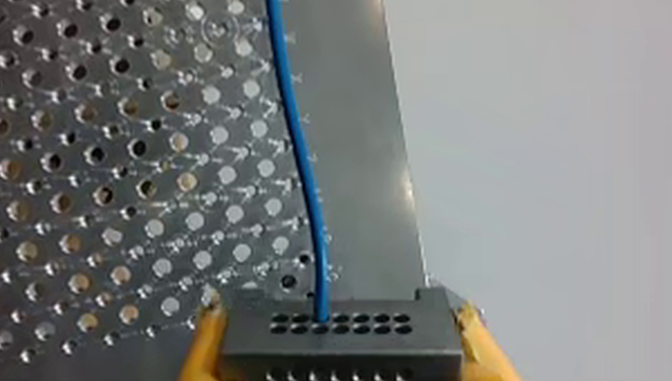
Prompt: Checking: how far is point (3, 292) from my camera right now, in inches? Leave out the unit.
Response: 12.6

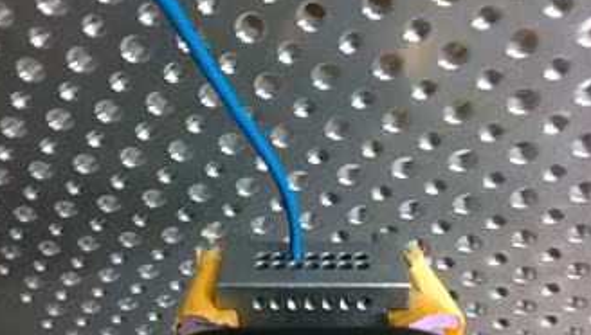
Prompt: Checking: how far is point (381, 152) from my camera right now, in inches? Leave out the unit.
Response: 7.6

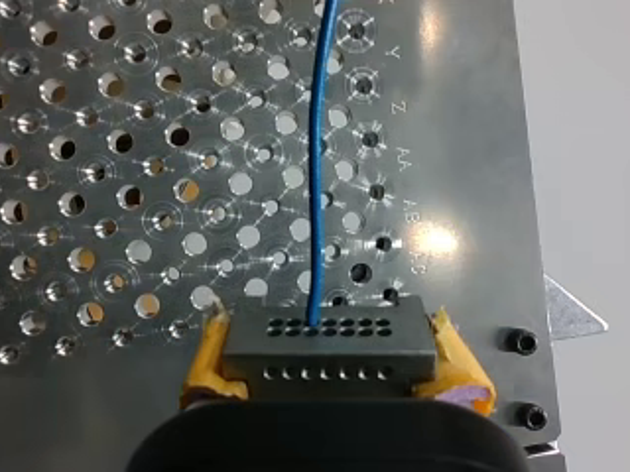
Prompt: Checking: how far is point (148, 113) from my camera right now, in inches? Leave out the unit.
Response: 8.5

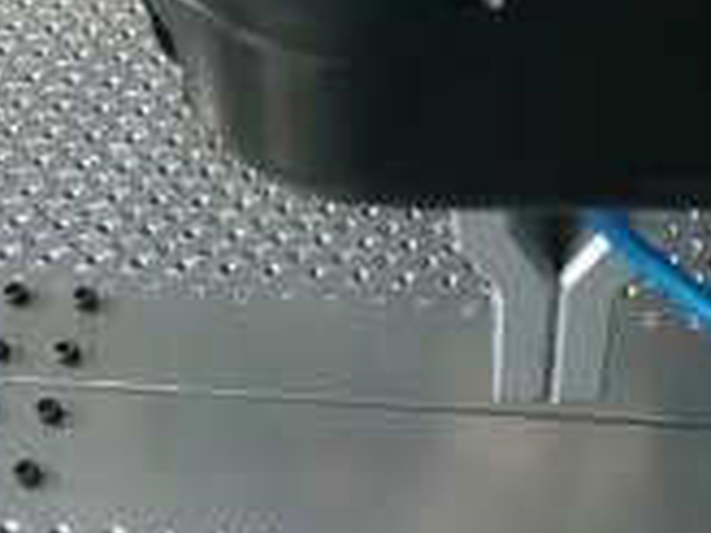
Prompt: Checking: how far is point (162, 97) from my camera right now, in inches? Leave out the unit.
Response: 26.6

